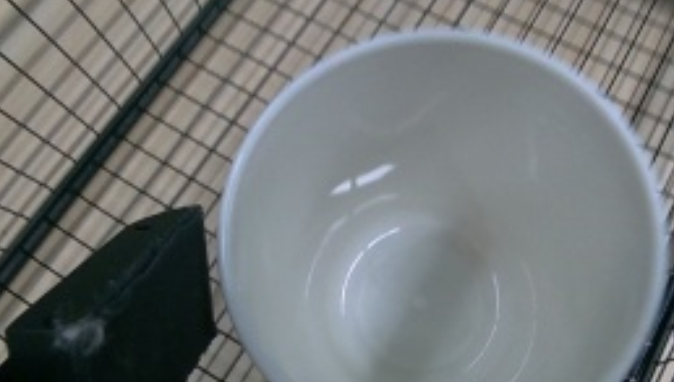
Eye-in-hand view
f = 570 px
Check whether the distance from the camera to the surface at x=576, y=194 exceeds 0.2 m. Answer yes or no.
no

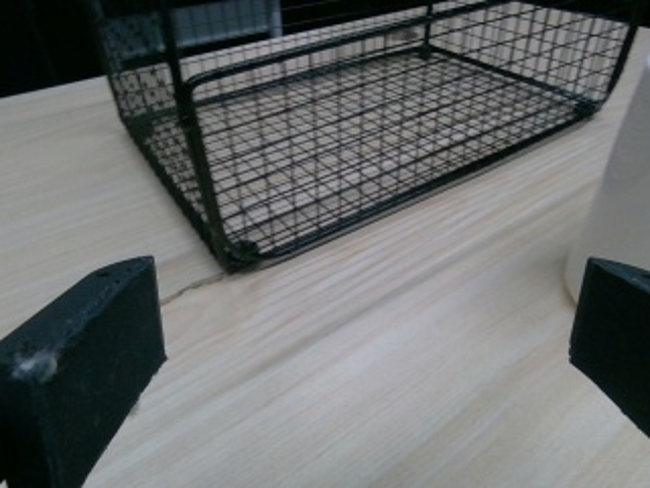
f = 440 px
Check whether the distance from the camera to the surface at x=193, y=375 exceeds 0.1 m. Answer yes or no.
yes

